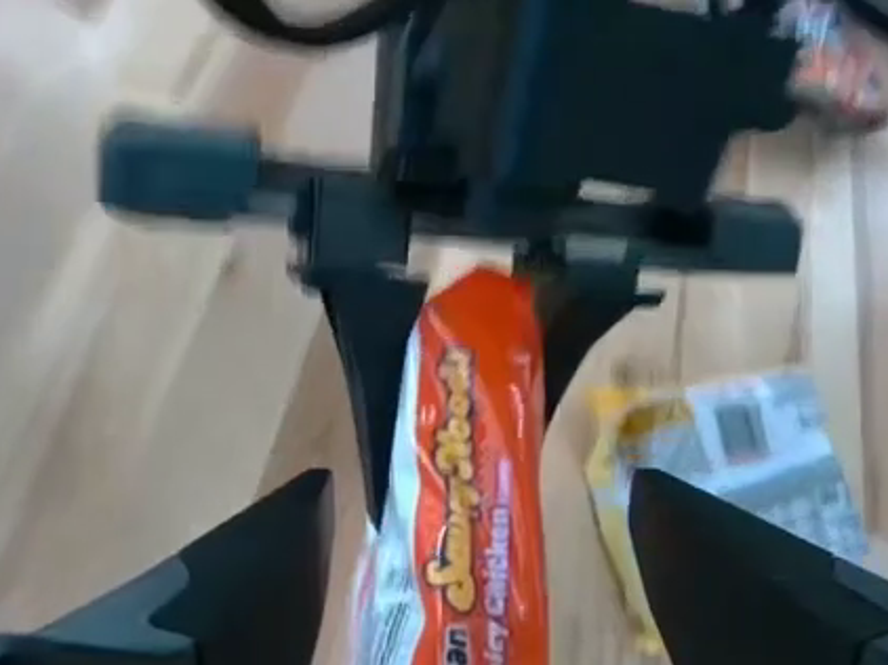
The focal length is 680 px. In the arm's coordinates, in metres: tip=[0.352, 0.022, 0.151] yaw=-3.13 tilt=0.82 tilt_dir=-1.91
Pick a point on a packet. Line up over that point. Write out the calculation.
Packet: pixel (457, 525)
Where the gripper would land: (424, 540)
Offset right in the picture ~ 0.006 m
Offset up in the picture ~ 0.003 m
Picture right, in the arm's axes = (cos(yaw), sin(yaw)) = (cos(-3.13), sin(-3.13)) = (-1.000, -0.012)
Picture up, in the arm's axes = (-sin(yaw), cos(yaw)) = (0.012, -1.000)
Move = offset right * picture right + offset up * picture up = 0.006 * (-1.000, -0.012) + 0.003 * (0.012, -1.000) = (-0.006, -0.003) m
Target = tip + move = (0.352, 0.022) + (-0.006, -0.003) = (0.346, 0.019) m
Distance to move = sqrt((-0.006)**2 + (-0.003)**2) = 0.007 m
Already lined up (within 0.02 m)? 0.007 < 0.02, so yes
